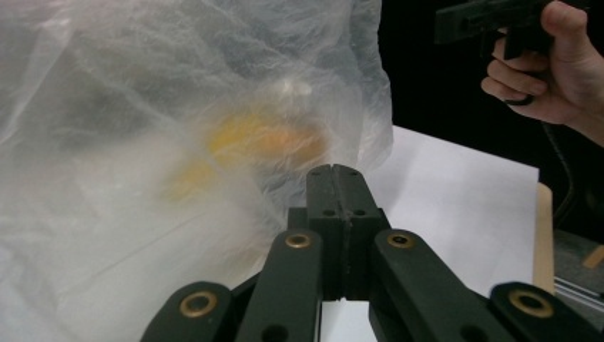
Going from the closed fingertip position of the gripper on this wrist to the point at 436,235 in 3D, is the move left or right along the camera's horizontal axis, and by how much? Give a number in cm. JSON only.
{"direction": "right", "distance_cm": 14.1}

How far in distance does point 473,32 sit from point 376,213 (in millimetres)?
237

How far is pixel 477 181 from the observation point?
449 mm

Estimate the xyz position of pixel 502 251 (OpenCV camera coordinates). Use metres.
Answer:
(0.217, 0.087, 0.333)

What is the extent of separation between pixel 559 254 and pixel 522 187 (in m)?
1.157

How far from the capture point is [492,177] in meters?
0.463

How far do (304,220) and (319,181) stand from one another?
0.024 m

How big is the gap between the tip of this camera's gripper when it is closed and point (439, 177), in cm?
38.6

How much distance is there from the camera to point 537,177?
47.7 cm

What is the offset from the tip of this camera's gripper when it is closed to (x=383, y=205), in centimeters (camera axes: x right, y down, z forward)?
(9.2, 3.5, 27.0)

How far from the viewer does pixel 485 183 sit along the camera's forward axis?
1.471ft

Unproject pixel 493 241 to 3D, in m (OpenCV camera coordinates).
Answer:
(0.215, 0.079, 0.344)

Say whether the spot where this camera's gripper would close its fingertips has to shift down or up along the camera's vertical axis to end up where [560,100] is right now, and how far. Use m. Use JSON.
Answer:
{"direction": "up", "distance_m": 0.076}

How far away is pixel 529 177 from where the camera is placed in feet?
1.555

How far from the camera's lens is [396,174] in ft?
1.459

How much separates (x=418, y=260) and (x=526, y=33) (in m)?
0.289

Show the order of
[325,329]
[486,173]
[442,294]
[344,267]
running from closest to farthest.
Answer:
1. [442,294]
2. [344,267]
3. [325,329]
4. [486,173]

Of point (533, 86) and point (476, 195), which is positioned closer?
point (533, 86)

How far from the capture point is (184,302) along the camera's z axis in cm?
5.7

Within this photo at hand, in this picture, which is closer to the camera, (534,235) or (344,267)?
(344,267)

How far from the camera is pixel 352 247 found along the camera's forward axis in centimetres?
8.0

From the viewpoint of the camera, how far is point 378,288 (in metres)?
0.073

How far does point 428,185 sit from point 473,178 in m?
0.084

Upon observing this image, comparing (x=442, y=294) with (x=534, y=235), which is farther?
(x=534, y=235)

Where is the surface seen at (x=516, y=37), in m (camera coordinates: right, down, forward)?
(0.181, -0.113, 0.259)

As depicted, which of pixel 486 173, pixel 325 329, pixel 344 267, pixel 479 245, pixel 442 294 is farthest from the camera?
pixel 486 173

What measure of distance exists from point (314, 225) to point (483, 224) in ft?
1.185
